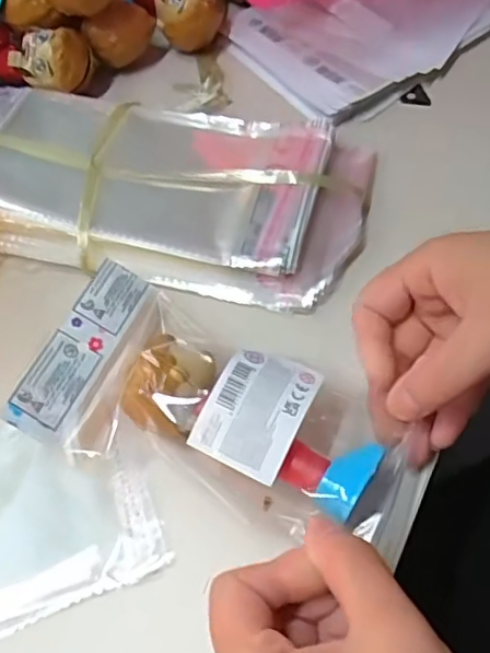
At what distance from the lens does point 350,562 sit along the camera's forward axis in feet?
0.74

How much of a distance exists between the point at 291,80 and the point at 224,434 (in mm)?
264

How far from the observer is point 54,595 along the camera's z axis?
28.1 cm

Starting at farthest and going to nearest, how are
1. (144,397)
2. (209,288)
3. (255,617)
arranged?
(209,288) → (144,397) → (255,617)

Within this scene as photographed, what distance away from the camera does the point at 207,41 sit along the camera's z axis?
0.45 metres

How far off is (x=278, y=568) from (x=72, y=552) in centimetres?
10.6

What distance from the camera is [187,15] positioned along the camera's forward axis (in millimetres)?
426

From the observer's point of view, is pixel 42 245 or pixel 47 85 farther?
pixel 47 85

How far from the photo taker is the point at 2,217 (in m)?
0.38

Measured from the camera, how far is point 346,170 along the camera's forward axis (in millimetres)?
372

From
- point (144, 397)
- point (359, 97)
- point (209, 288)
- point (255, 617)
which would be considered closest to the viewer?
point (255, 617)

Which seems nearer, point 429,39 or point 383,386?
point 383,386

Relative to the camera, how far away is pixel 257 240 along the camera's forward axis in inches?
13.63

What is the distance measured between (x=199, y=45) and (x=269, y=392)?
29.0cm

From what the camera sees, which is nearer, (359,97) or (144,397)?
(144,397)

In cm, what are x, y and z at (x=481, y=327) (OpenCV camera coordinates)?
(9.4, 0.1, 26.0)

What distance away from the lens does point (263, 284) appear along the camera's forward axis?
1.131 ft

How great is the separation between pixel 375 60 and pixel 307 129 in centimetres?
8.4

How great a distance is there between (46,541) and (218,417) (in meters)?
0.10

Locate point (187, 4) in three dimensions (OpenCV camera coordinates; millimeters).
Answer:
(-38, -213, 423)

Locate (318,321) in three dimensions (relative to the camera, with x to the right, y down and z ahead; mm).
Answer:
(39, -3, 339)

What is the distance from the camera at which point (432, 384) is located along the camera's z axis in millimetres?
268

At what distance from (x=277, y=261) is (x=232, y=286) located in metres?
0.03
